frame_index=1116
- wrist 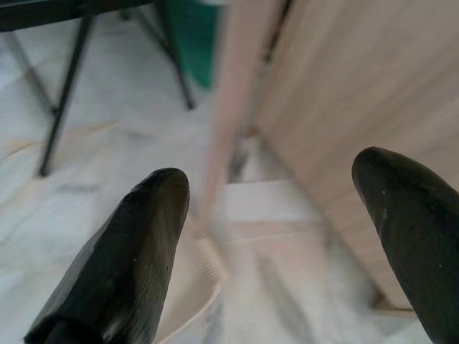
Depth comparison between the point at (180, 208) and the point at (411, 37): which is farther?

The point at (411, 37)

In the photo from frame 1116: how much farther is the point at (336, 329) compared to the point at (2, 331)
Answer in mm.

133 millimeters

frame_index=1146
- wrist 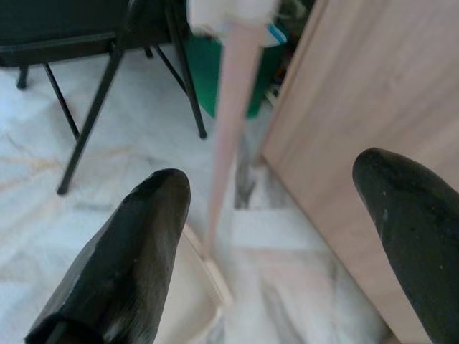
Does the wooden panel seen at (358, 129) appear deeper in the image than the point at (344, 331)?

Nope

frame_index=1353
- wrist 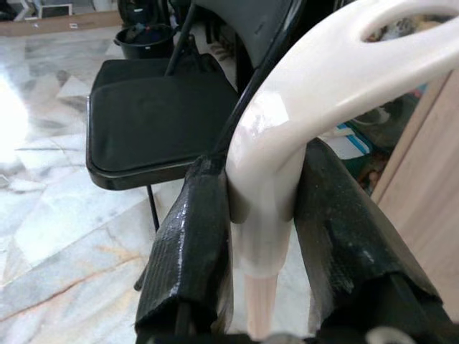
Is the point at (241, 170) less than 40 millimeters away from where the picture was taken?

Nope

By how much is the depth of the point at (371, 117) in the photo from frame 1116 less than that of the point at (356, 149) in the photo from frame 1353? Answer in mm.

418 millimeters

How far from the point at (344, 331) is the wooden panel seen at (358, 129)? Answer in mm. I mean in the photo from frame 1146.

534 millimeters

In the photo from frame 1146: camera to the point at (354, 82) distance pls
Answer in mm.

495 millimeters

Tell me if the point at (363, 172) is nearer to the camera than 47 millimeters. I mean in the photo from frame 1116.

Nope

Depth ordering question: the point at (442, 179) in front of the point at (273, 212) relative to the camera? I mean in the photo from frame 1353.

Nope

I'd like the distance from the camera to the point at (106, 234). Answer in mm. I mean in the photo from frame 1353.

945 millimeters

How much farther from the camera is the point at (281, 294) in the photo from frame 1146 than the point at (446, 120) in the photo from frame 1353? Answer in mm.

354 millimeters

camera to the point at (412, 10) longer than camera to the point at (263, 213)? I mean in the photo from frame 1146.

Nope

